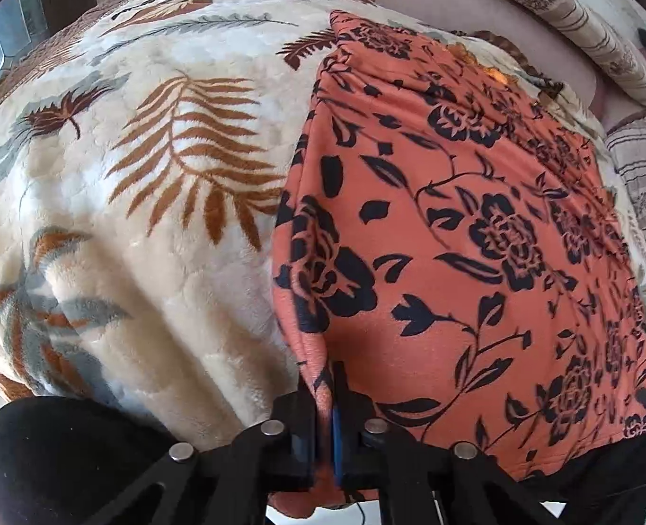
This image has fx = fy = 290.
distance from camera to the spot at pixel column 374, row 80?
Answer:
About 193 millimetres
Give me the depth of the spot at pixel column 535, row 307.
Answer:
About 152 millimetres
Which is closer to where the photo was taken from, the spot at pixel column 430, row 139 or the spot at pixel column 158, row 383?
Answer:
The spot at pixel column 158, row 383
Estimate the distance that separates the spot at pixel column 430, row 139 and the spot at pixel column 328, row 442.
Answer:
About 196 millimetres
The spot at pixel column 319, row 47 and the spot at pixel column 328, row 442: which one is nearer to the camera?
Answer:
The spot at pixel column 328, row 442
